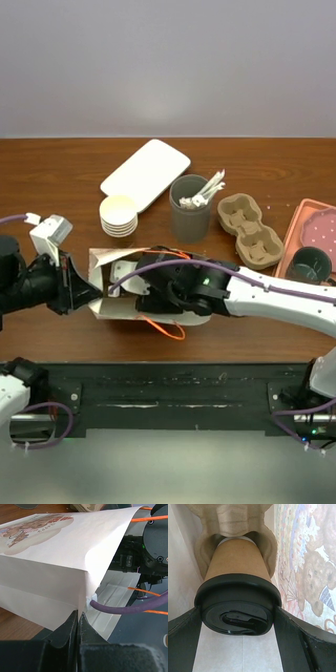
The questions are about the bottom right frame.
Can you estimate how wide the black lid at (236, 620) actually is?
Roughly 0.082 metres.
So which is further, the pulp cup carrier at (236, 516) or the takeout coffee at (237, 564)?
The pulp cup carrier.
